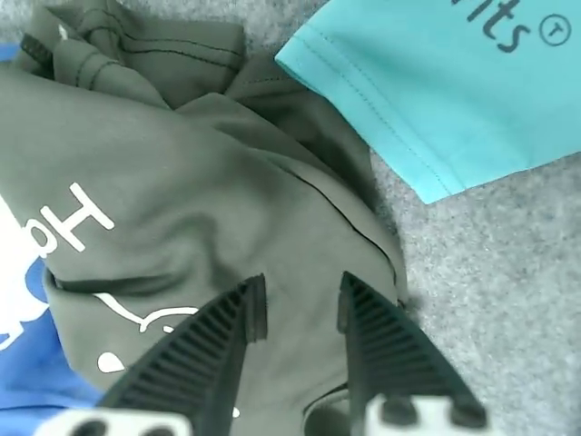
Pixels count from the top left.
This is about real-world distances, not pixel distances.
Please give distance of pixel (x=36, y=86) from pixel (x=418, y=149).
13.9 centimetres.

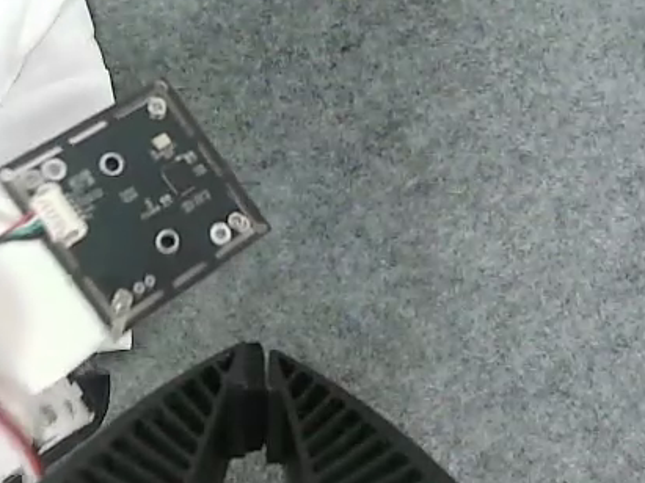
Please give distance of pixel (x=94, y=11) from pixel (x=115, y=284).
17.5 centimetres.

